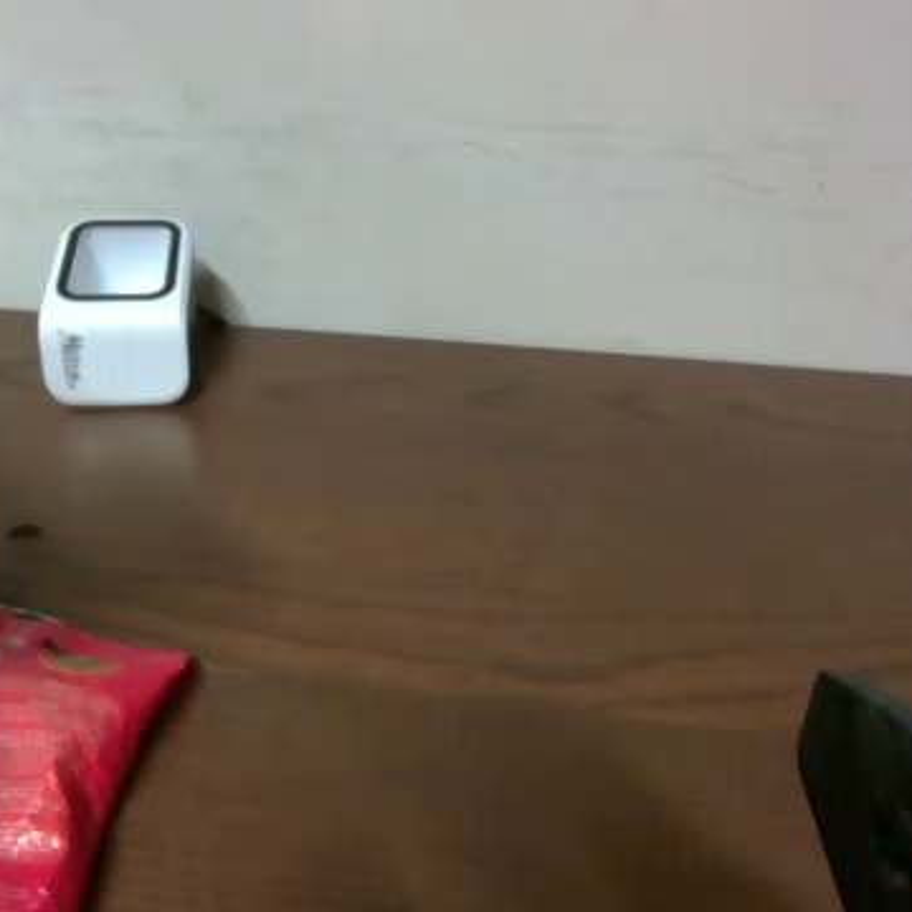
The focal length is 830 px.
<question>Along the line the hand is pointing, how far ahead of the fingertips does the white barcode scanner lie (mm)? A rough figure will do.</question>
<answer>396</answer>
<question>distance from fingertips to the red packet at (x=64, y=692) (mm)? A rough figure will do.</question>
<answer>205</answer>
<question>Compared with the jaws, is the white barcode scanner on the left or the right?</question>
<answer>left</answer>
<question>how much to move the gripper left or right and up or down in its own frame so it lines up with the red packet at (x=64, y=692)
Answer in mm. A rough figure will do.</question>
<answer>left: 102, down: 112</answer>
